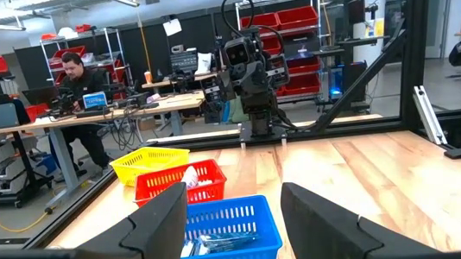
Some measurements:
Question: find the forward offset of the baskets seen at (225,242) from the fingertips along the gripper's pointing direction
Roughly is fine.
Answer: Approximately 21cm.

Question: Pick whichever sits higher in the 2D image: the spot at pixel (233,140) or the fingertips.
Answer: The spot at pixel (233,140).

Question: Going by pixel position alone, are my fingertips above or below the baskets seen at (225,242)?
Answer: Above.

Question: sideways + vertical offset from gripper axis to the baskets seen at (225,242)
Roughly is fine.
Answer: Right: 1cm, then down: 19cm.

